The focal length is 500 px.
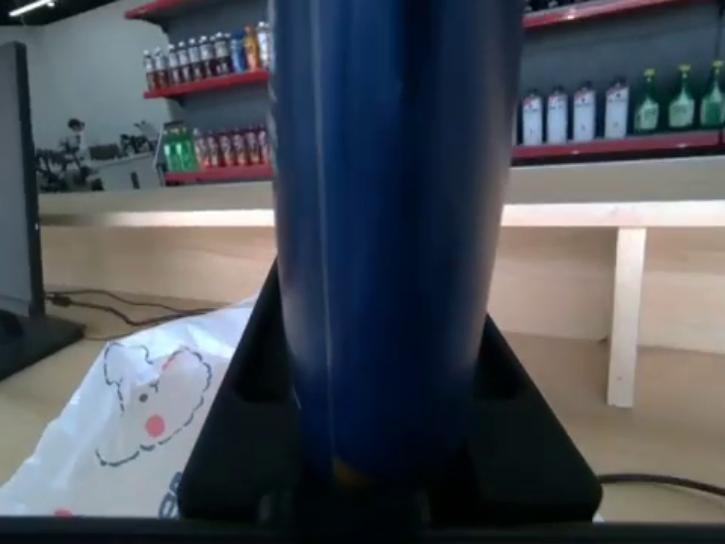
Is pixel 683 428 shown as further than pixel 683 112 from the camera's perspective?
No

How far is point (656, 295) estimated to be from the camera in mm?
479

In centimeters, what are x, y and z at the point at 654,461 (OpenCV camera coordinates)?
(21.5, 14.0, 38.1)

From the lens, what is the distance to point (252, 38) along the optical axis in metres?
1.894

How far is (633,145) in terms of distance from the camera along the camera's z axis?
160.9 cm

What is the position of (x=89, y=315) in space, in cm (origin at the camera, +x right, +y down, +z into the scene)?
(-41.6, 6.6, 72.2)

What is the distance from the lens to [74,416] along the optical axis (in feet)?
0.843

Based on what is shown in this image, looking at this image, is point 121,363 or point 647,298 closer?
point 121,363

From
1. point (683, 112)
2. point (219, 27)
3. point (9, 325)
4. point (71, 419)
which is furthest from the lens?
point (219, 27)

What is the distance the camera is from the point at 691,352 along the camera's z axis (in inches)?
19.46

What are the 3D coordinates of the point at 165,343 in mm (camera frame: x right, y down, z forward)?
(-118, 43, 288)

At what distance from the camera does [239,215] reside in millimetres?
534

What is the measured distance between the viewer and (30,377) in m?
0.574

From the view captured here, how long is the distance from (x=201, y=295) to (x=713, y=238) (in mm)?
608

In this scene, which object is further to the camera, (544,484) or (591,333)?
(591,333)

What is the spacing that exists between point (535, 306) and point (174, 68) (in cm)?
206.1

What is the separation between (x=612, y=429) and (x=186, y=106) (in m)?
2.236

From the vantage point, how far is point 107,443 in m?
0.268

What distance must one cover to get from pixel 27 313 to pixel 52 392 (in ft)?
0.354

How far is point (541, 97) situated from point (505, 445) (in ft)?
6.093

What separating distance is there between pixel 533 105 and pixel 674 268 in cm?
139.5

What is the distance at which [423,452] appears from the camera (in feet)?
0.217

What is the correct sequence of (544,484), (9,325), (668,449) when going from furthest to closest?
1. (9,325)
2. (668,449)
3. (544,484)
